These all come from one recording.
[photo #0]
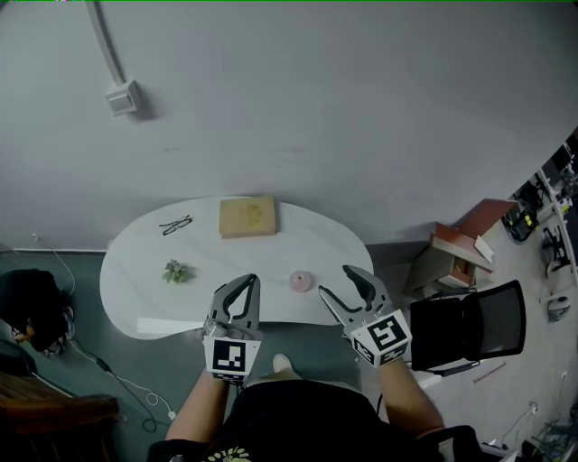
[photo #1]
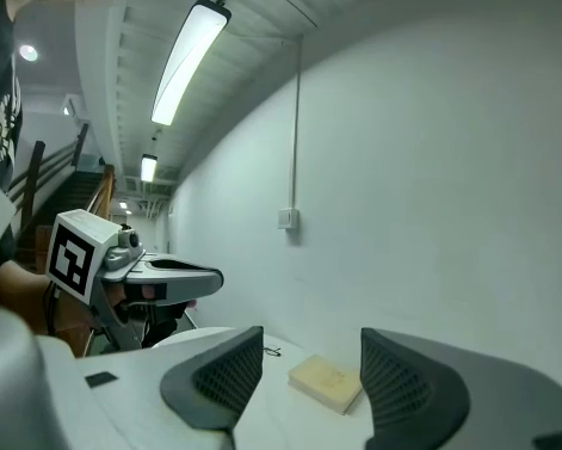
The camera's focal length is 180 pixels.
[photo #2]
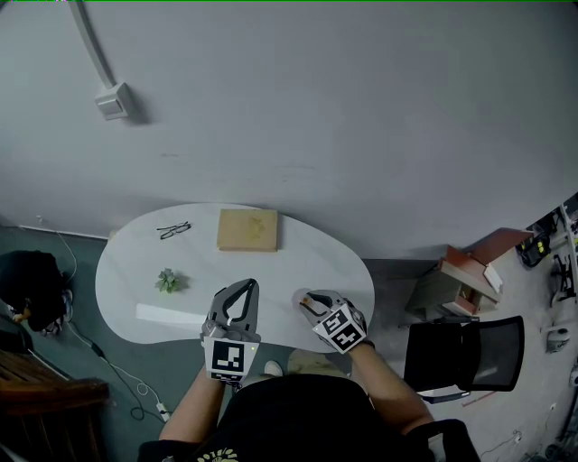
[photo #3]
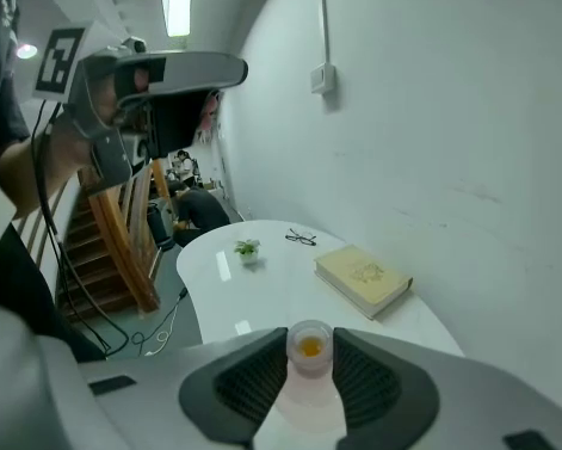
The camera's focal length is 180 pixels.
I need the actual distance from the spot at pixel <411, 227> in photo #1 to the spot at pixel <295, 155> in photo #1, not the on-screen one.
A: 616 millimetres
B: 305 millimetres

A: 616 millimetres

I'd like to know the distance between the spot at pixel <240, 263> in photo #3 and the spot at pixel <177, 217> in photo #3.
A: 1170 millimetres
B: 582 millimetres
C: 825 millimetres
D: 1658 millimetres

D: 1658 millimetres

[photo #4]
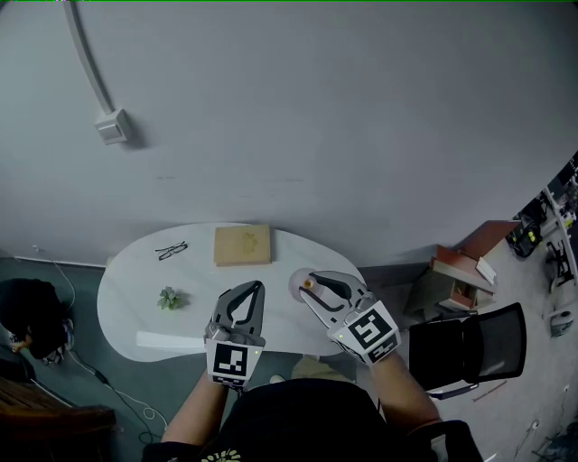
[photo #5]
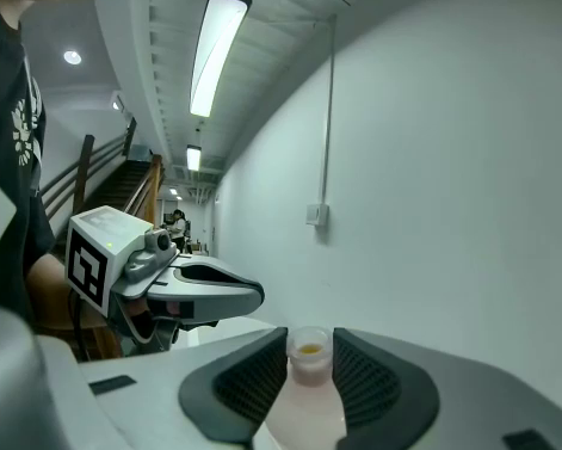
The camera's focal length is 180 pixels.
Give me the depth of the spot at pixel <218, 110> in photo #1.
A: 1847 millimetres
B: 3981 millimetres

A: 1847 millimetres

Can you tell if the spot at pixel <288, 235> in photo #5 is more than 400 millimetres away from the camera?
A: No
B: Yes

B: Yes

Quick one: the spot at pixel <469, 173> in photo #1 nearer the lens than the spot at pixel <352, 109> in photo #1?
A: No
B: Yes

B: Yes

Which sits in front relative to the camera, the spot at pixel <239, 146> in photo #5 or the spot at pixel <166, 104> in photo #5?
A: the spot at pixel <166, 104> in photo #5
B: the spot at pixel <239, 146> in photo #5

A: the spot at pixel <166, 104> in photo #5

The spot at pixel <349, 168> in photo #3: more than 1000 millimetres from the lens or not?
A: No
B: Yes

A: No

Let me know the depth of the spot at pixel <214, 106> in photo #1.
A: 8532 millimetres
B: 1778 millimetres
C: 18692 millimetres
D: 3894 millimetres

B: 1778 millimetres

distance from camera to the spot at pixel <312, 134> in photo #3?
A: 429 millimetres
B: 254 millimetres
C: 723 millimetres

C: 723 millimetres

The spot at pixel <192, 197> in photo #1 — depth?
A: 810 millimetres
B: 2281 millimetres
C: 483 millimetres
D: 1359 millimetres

B: 2281 millimetres

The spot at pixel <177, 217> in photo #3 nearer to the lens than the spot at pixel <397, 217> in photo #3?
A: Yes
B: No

B: No

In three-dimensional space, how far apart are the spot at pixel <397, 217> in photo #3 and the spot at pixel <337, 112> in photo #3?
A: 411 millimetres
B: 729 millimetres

A: 411 millimetres

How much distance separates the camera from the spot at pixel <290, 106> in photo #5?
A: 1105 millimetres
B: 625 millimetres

A: 1105 millimetres

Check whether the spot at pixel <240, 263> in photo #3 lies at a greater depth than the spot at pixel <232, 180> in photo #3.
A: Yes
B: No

B: No

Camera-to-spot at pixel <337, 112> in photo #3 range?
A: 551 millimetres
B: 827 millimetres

A: 551 millimetres

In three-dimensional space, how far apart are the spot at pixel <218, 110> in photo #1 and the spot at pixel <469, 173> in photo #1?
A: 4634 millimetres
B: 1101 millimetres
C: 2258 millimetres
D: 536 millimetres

C: 2258 millimetres

